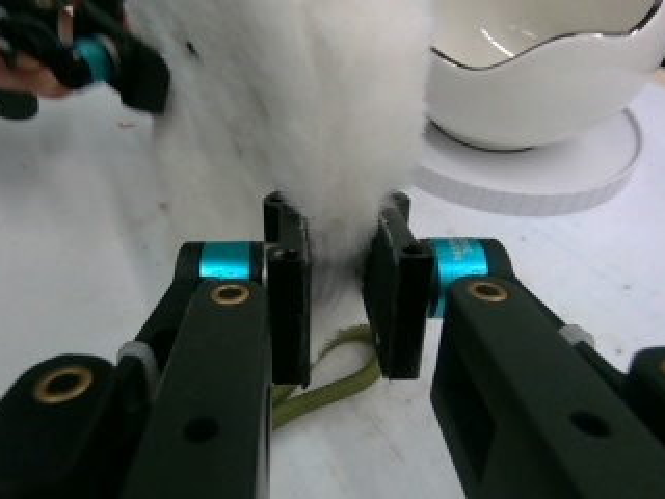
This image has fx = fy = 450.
Operator: From this vantage point, how far off is the surface at (x=603, y=117)?
Robot: 9.3 inches
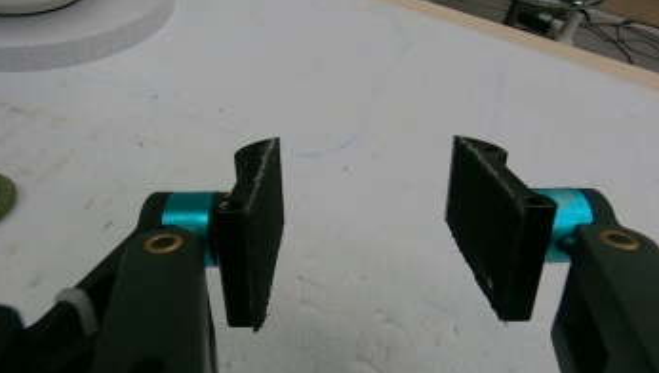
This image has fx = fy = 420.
Operator: From this vantage point, how far off is the surface at (x=507, y=210)?
Robot: 3.2 inches
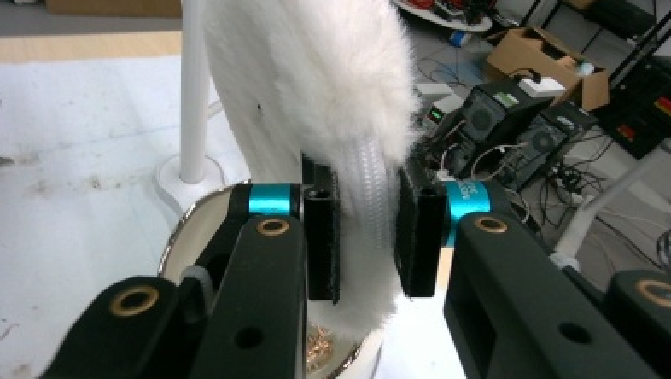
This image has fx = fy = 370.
Operator: From this vantage point, how far off is the surface at (x=45, y=364)?
Robot: 8.6 inches
